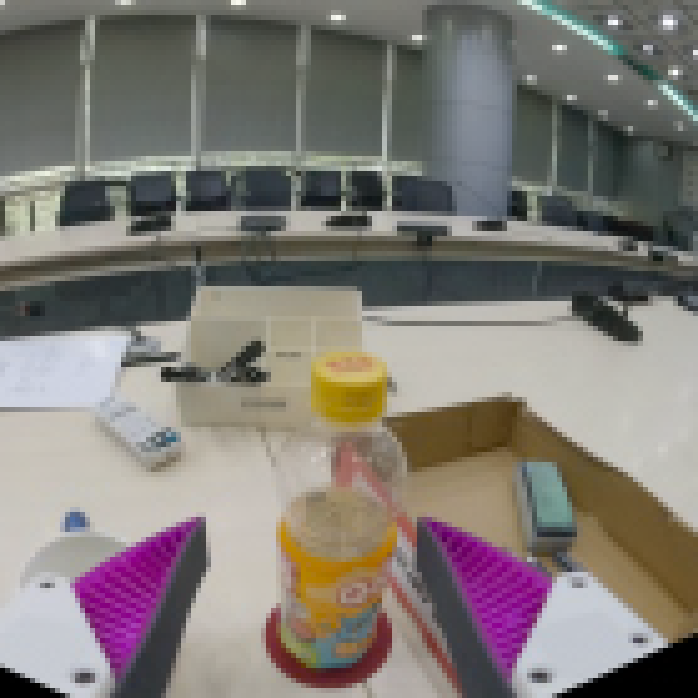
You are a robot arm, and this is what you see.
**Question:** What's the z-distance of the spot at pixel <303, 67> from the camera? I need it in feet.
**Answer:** roughly 15.9 feet

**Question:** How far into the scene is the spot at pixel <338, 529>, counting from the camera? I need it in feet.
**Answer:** roughly 0.6 feet

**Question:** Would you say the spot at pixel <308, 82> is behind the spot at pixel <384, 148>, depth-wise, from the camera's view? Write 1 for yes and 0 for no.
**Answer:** 0

